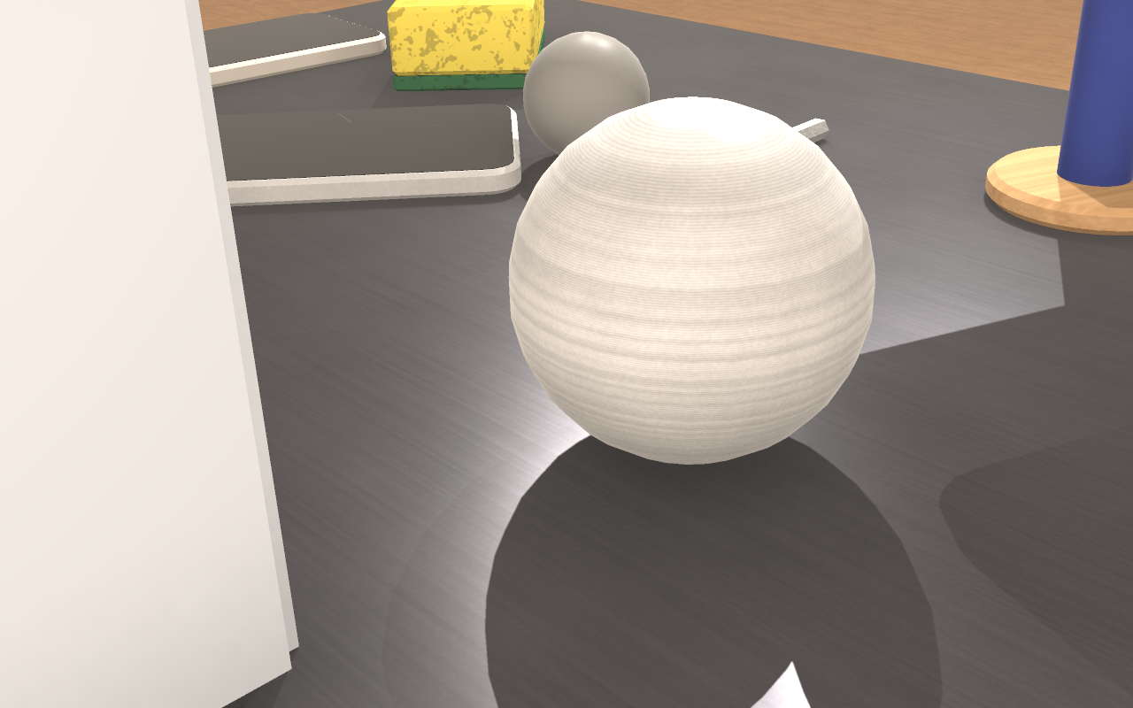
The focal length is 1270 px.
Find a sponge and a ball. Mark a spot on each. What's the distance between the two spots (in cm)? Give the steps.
Sponge: at (464, 43), depth ≈ 49.4 cm
Ball: at (691, 280), depth ≈ 20.8 cm
Offset across the image ≈ 12.5 cm
Depth offset = 49.4 - 20.8 = 28.6 cm
Distance = √(offset across the image² + depth offset²) = √(12.5² + 28.6²) = 31.2 cm
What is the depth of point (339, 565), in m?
0.223
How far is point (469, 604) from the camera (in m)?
0.212
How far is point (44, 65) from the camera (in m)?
0.136
